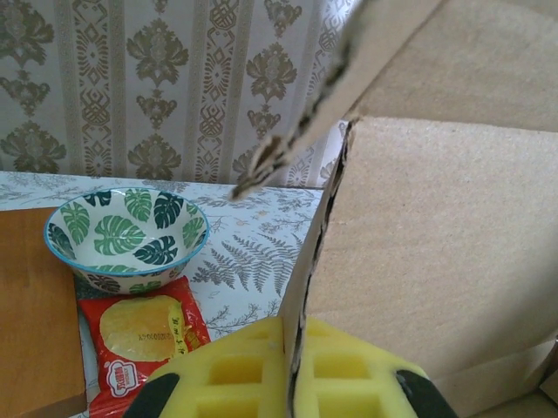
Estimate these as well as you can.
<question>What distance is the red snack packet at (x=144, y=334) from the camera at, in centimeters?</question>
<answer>22.6</answer>
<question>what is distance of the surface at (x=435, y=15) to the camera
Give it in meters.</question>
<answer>0.060</answer>
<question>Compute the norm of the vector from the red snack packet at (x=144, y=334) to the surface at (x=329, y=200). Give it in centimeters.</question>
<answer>20.3</answer>
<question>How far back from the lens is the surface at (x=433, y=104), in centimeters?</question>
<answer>7.2</answer>
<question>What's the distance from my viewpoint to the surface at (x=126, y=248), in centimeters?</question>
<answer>31.3</answer>
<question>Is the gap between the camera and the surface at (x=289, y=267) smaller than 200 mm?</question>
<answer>no</answer>
